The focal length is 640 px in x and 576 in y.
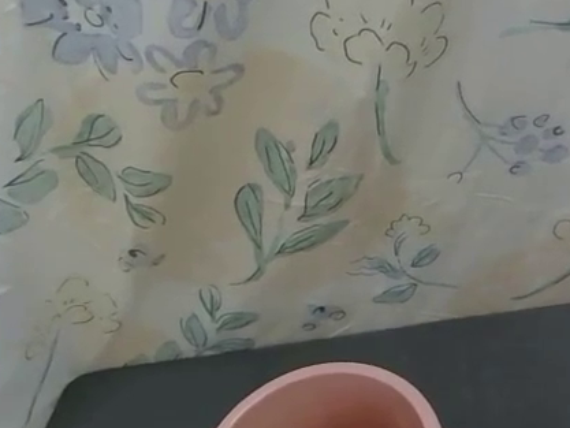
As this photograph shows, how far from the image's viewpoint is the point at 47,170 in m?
0.62

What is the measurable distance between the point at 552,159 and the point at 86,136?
0.43 meters

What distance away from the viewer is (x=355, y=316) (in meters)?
0.77

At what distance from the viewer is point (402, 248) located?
684 mm

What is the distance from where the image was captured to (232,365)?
0.85m

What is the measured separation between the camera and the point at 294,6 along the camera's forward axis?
1.664 feet

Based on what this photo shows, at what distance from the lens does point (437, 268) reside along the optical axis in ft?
2.31

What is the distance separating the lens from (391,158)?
1.947 feet

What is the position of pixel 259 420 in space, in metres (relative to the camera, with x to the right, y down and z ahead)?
(-0.017, 0.184, 0.545)

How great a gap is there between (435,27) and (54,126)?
0.34 m

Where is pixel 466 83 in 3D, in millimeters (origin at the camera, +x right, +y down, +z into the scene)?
(158, -127, 539)

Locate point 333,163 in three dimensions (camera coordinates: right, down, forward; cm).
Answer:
(4.5, -5.1, 58.9)

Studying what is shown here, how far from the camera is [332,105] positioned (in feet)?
1.80

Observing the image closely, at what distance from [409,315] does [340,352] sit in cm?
9.8

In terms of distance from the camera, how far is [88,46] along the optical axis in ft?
1.82
